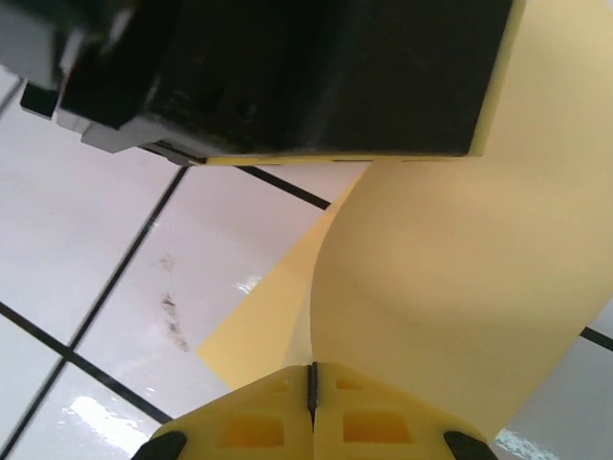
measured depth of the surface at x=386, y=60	6.5 centimeters
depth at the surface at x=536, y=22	17.4 centimeters
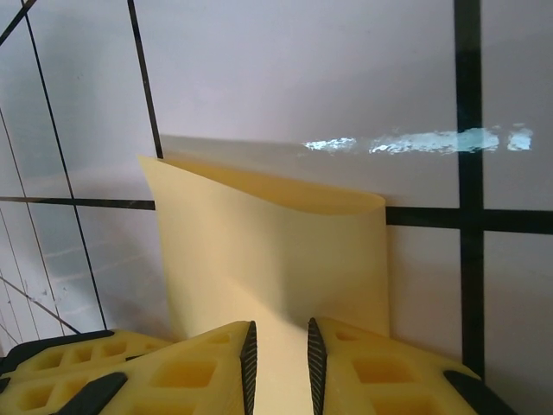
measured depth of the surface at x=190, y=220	11.9 centimeters
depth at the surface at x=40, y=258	27.3 centimeters
